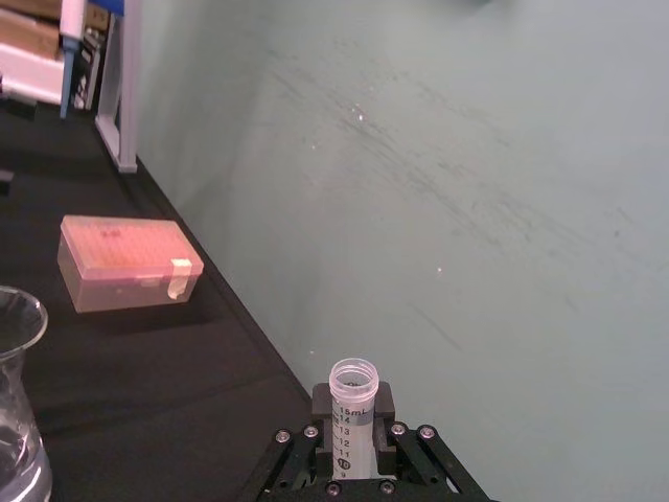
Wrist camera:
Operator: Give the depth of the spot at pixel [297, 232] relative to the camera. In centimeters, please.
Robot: 93.5
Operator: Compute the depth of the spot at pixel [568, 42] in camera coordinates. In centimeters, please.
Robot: 57.0
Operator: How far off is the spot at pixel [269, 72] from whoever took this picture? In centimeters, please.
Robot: 97.3
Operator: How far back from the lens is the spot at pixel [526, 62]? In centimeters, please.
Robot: 60.7
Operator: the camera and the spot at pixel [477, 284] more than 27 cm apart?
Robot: yes
